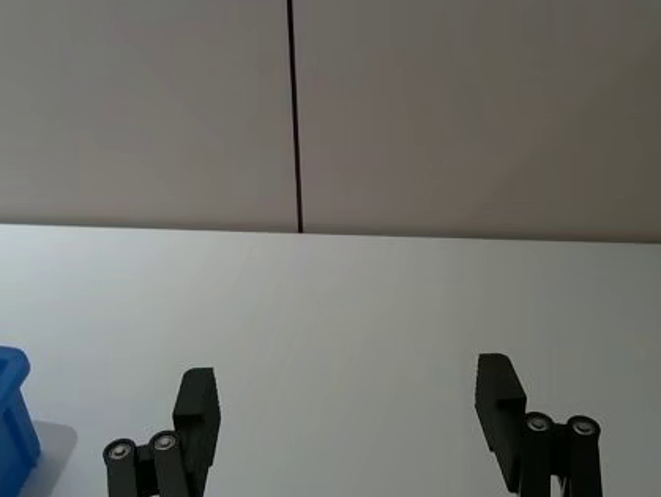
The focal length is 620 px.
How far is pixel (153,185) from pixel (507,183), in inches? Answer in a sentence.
My estimate is 12.6 inches.
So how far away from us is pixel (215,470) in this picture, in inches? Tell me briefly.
Looks like 14.4 inches.
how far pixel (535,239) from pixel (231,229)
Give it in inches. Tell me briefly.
11.2 inches or so.
